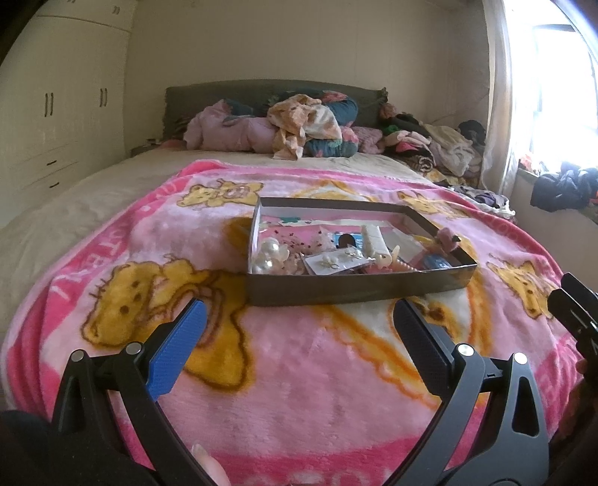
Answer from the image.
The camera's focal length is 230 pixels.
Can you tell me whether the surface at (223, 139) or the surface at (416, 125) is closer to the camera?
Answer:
The surface at (223, 139).
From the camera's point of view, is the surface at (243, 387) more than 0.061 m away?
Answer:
Yep.
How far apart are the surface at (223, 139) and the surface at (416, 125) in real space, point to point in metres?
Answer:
~1.54 m.
